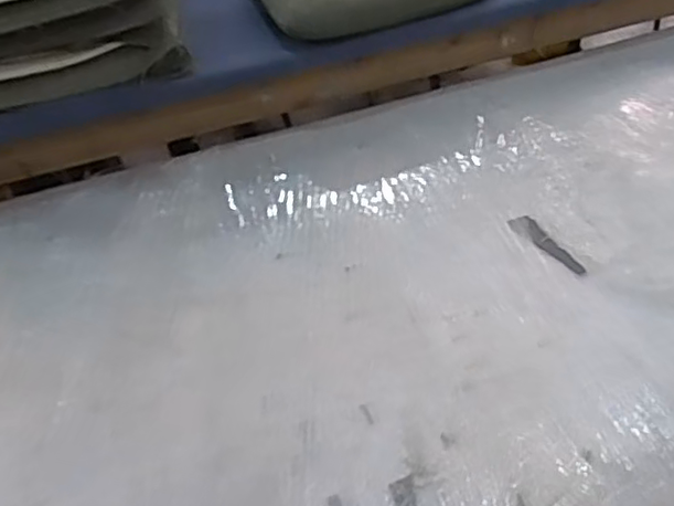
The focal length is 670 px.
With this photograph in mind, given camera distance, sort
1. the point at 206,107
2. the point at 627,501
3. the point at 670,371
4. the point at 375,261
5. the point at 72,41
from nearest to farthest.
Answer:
the point at 627,501 < the point at 670,371 < the point at 375,261 < the point at 72,41 < the point at 206,107

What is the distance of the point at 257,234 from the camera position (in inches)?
41.26

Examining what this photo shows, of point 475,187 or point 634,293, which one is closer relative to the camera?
point 634,293

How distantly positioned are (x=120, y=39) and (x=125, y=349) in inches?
22.96

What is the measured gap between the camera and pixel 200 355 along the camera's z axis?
88.2cm

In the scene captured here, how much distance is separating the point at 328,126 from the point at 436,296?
0.51m

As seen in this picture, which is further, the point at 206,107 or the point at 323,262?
the point at 206,107

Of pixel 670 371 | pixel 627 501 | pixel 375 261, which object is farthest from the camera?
pixel 375 261

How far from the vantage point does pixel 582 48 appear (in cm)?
139.5

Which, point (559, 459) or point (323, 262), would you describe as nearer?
point (559, 459)

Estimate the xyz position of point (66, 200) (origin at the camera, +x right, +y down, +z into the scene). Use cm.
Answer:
(-44.3, -8.7, 125.7)

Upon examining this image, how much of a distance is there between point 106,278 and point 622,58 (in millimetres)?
1044

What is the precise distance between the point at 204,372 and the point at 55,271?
358 millimetres

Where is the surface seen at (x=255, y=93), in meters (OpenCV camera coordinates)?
(-0.147, -0.307, 1.364)

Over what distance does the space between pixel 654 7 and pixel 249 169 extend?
946 mm

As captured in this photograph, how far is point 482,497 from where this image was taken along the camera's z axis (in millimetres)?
632

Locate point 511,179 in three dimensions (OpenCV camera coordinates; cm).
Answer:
(27.9, -11.7, 104.0)

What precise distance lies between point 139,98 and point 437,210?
61.4 centimetres

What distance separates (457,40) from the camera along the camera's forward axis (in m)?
1.36

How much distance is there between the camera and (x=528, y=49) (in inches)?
55.93

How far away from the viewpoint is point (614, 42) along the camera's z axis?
4.516 feet

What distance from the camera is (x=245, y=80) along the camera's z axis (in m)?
1.33

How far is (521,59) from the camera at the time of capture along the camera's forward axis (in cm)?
136.7
